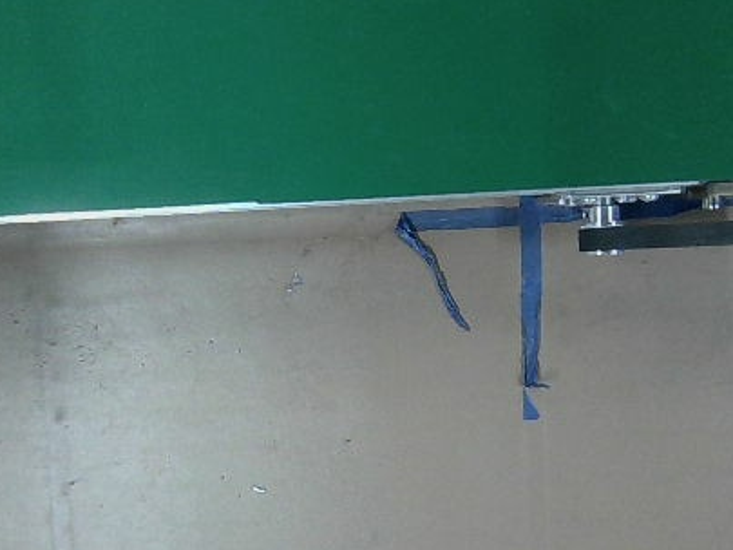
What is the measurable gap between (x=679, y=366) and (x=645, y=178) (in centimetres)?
12.3

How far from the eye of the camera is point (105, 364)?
1.410 feet

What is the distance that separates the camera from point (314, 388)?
0.43 m

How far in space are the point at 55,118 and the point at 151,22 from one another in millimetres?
57

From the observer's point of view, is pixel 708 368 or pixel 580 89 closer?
pixel 580 89

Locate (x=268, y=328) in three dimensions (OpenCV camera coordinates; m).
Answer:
(-0.050, 0.027, 0.427)

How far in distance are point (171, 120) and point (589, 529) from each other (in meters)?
0.28

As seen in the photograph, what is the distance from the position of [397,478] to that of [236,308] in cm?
12.0

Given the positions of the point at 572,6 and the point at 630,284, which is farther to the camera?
the point at 630,284

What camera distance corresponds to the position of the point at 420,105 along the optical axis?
0.35 metres

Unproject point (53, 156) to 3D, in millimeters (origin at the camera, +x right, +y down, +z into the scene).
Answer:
(-133, -50, 351)

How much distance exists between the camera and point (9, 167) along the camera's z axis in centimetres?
35.1

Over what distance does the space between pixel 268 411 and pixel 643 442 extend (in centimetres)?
18.8

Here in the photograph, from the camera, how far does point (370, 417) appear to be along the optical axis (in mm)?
428

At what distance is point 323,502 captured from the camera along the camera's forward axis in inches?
16.96

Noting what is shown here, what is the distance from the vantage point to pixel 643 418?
42.5 cm

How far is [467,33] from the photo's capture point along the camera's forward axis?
1.142ft

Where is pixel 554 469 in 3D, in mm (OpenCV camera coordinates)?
(94, 98, 427)

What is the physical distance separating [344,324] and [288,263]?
0.04m

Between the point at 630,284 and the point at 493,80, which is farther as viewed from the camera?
the point at 630,284

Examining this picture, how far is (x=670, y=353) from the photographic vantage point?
0.42 meters
